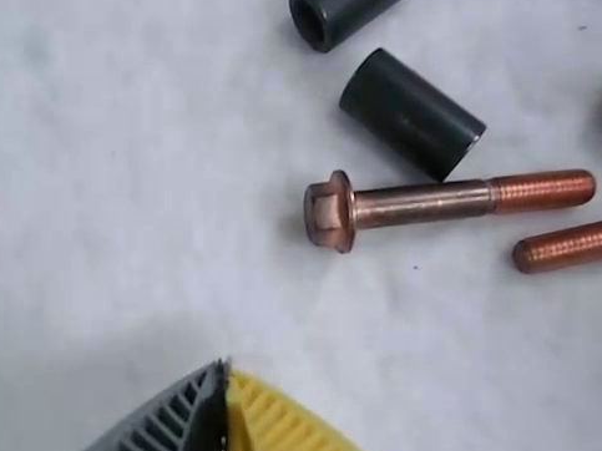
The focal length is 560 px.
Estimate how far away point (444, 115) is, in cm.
13.9
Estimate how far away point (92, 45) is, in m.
0.157
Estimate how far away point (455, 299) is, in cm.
14.6
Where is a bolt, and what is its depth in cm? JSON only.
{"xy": [438, 203], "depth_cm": 13.9}
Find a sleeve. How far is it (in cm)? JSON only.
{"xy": [413, 96], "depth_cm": 14.0}
